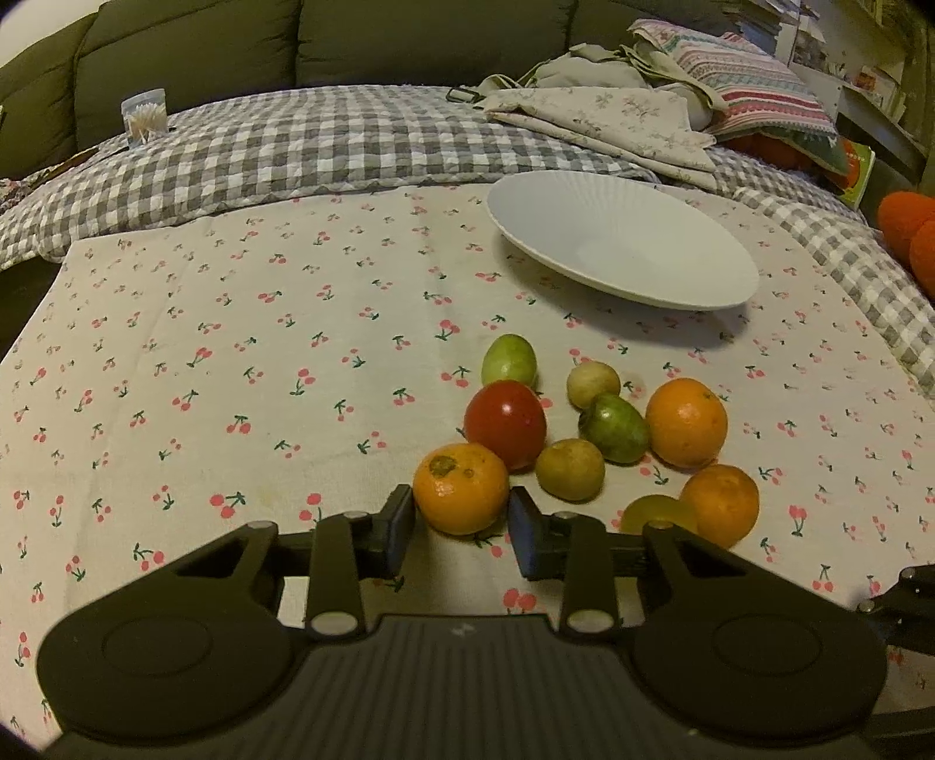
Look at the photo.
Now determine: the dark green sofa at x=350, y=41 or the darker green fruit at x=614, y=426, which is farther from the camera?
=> The dark green sofa
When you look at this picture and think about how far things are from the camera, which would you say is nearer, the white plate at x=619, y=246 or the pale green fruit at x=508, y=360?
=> The pale green fruit
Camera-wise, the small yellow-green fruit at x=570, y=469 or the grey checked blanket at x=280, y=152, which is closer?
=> The small yellow-green fruit
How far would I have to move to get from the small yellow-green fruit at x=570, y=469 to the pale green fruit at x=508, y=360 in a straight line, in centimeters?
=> 6.4 cm
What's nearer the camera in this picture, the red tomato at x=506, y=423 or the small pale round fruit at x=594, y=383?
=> The red tomato
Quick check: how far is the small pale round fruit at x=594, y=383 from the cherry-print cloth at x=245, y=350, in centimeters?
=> 19.5 cm
